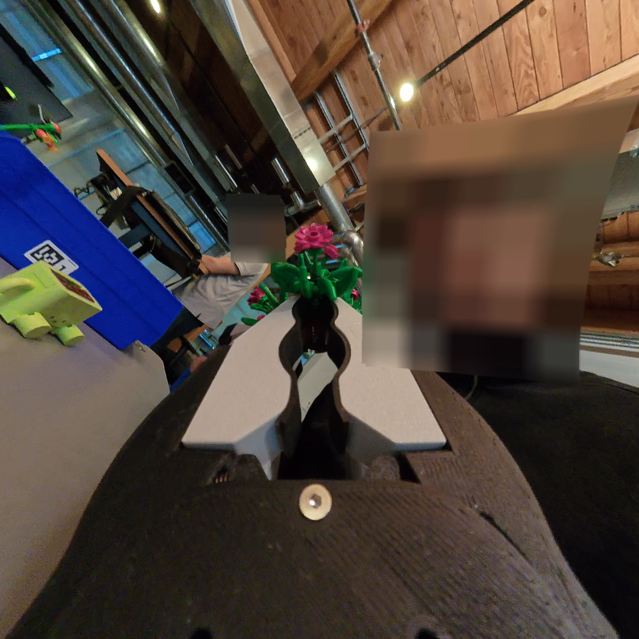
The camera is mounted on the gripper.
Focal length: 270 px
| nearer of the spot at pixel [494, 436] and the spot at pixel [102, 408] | The spot at pixel [494, 436]. |
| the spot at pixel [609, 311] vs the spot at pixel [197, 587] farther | The spot at pixel [609, 311]. |
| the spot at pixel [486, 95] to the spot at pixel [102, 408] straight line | 9.7 ft. |
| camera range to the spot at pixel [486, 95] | 6.7 ft. |
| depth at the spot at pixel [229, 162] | 14.0 ft. |
